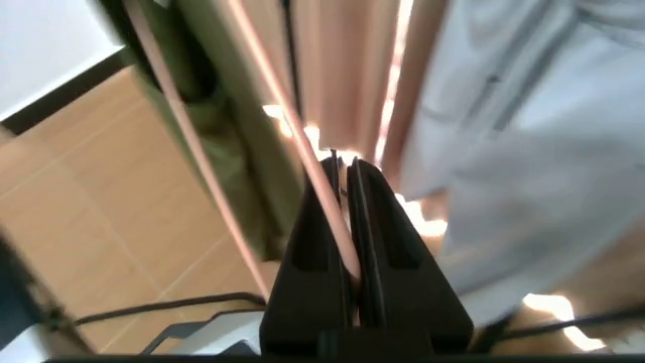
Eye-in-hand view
more distant of the spot at (44,330) / the spot at (129,252)	The spot at (129,252).
extra depth of the spot at (117,82) over the spot at (235,298)	48.4 cm.
depth of the spot at (589,144)	24.8 cm.
the spot at (199,203) z-depth	121.6 cm.
viewer distance to the spot at (66,101)	148.6 cm.
3D dist the spot at (66,101) to the spot at (117,82)	23.5 cm.
point-to-point distance the spot at (129,252)–the spot at (589,144)	128.7 cm.
3D distance between the spot at (235,298) and the spot at (199,203)	38.4 cm.
